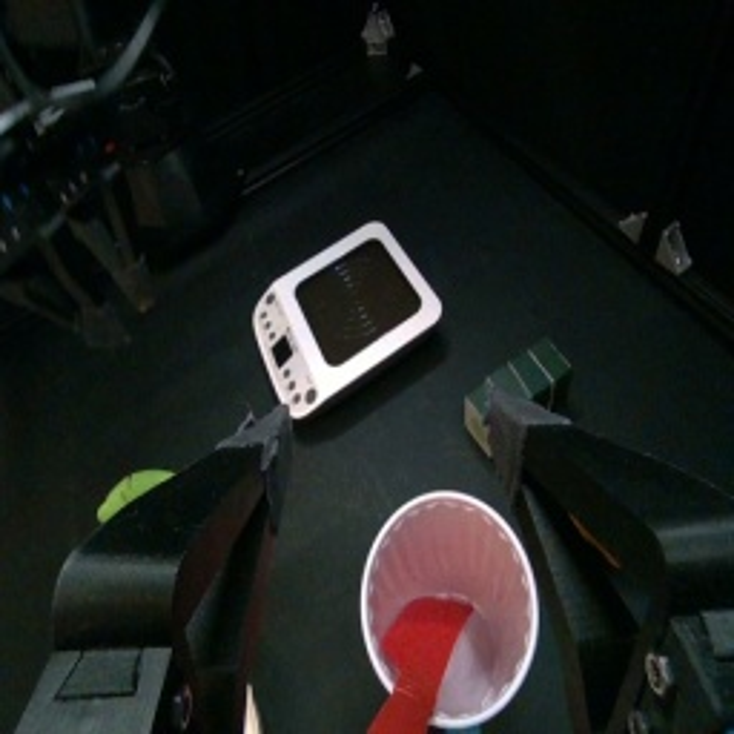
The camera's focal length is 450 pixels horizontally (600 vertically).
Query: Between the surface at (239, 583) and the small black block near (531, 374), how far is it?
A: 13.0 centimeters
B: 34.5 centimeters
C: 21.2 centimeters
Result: B
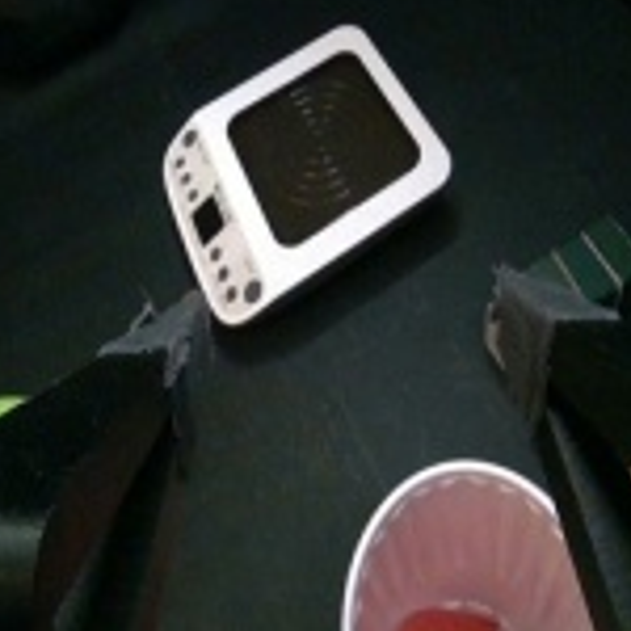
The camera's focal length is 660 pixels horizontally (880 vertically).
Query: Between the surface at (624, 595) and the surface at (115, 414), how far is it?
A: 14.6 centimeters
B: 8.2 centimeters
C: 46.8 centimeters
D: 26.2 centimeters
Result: B
